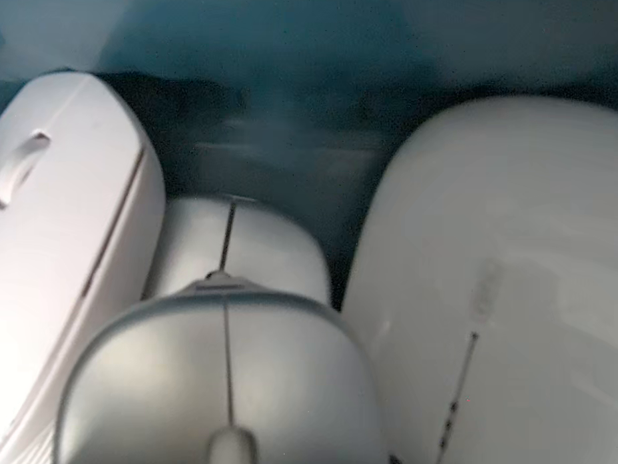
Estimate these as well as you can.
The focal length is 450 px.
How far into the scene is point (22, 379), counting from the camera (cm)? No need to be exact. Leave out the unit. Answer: 8
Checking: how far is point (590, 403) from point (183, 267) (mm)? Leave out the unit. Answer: 81
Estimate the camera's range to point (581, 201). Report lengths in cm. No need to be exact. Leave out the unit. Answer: 9
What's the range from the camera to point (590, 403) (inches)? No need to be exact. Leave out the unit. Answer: 3
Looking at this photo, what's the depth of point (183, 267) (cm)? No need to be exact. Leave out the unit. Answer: 10
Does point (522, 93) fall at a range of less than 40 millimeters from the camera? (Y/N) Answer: N
